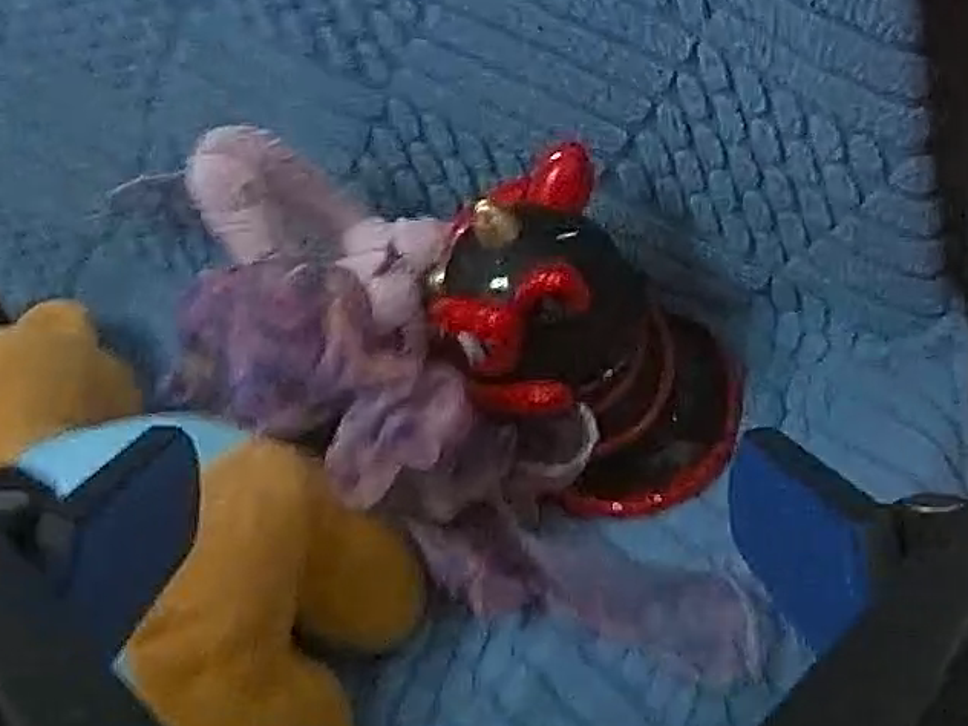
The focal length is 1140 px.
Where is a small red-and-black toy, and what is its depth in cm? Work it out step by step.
Pixel: (552, 325)
Edge pixels: (490, 412), (653, 299)
Size in pixels = √((653 − 490)² + (412 − 299)²) = 198 px
Real size ≈ 4.9 cm
Distance from the camera = focal length × real size ÷ size in pixels = 1140 × 4.9 ÷ 198 = 28.2 cm
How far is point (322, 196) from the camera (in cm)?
30.5
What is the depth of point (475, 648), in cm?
28.2
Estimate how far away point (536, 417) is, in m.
0.275
